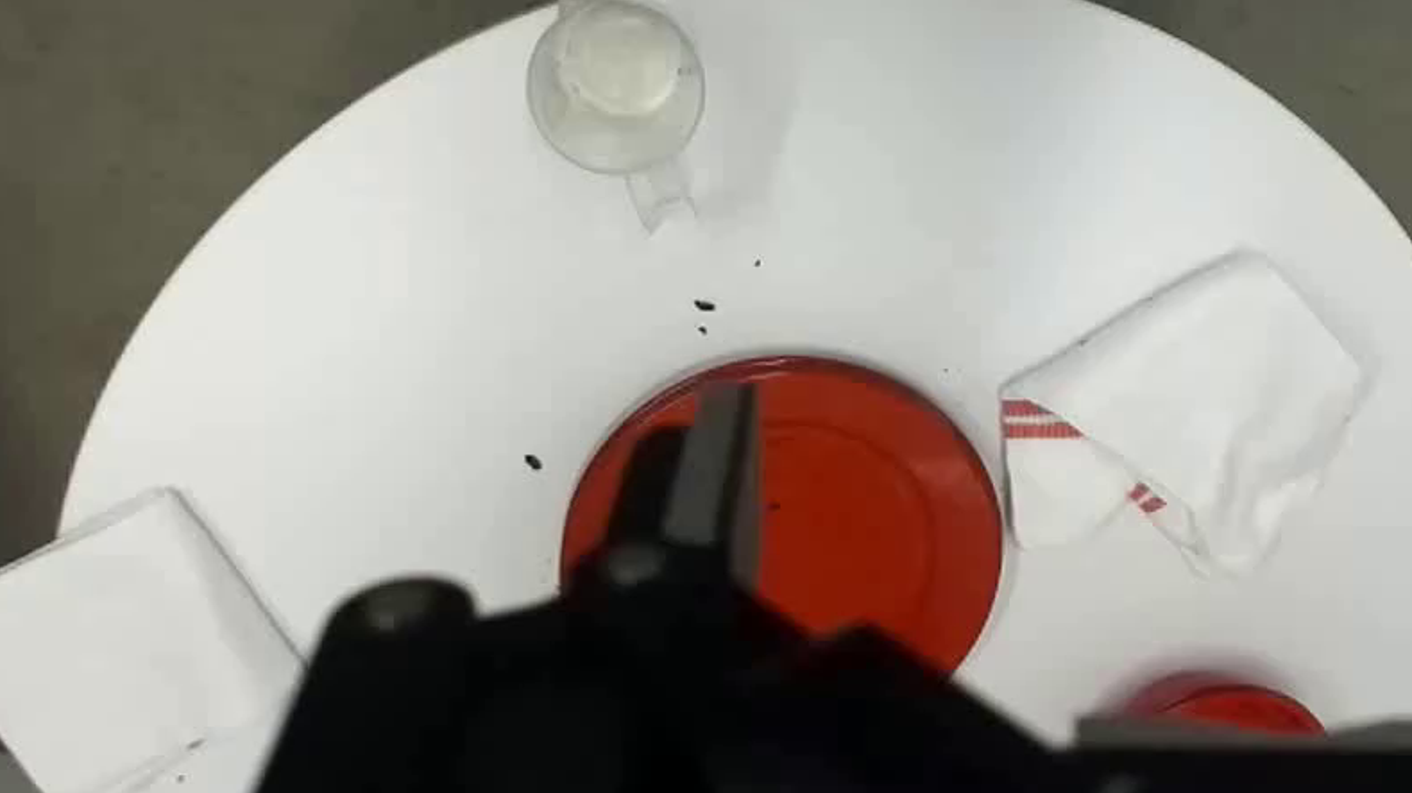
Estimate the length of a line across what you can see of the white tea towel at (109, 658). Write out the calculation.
True size ~ 15.1 cm
Endpoints: (48, 544), (166, 766)
Apparent size = sqrt((166 - 48)**2 + (766 - 544)**2) = 251 px
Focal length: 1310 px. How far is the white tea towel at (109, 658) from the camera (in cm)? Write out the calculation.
Depth = focal length * true size / apparent size = 1310 * 15.1 / 251 = 78.8 cm
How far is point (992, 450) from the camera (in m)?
0.79
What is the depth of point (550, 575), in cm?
78.2
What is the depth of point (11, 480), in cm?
151.5
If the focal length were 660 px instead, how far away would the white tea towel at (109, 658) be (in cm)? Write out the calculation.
Depth = focal length * true size / apparent size = 660 * 15.1 / 251 = 39.7 cm
